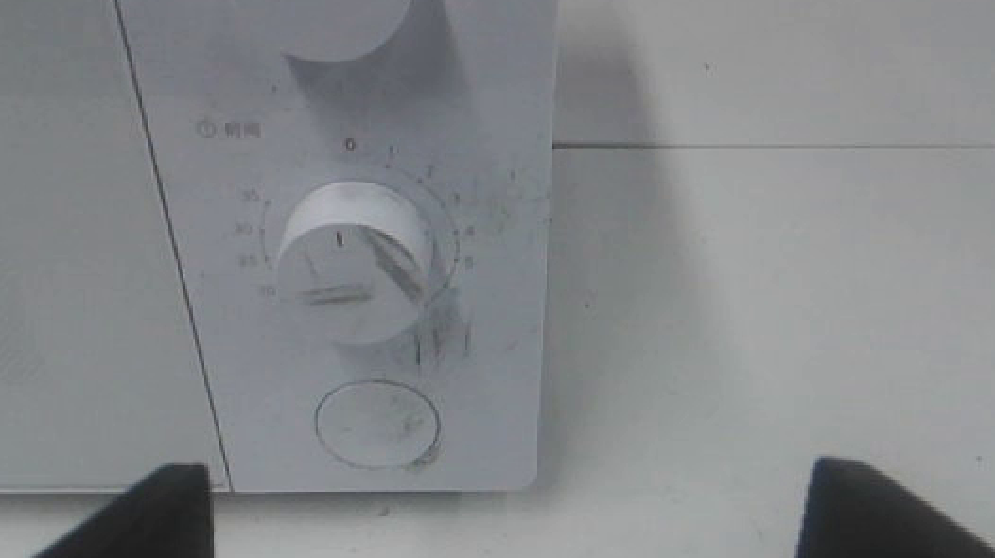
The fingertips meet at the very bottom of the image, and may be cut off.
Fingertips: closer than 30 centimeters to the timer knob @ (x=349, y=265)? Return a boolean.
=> true
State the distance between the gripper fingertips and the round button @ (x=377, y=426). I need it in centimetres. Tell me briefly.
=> approx 16.1 centimeters
